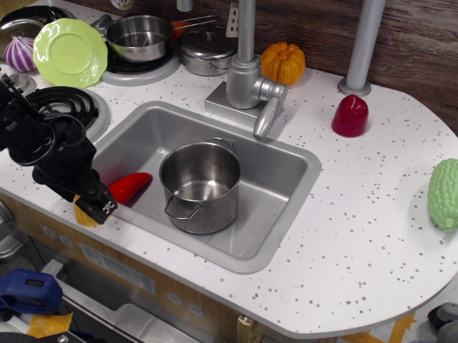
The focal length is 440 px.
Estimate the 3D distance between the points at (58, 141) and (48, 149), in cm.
1.5
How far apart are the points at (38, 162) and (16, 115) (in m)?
0.042
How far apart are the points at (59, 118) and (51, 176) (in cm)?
4.9
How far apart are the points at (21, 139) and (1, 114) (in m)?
0.023
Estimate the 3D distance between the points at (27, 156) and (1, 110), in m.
0.040
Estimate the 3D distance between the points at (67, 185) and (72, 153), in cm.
2.8
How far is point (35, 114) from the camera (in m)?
0.342
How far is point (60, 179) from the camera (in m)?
0.376
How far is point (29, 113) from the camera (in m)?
0.338
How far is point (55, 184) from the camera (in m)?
0.384
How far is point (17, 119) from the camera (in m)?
0.320
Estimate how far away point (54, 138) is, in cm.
35.1
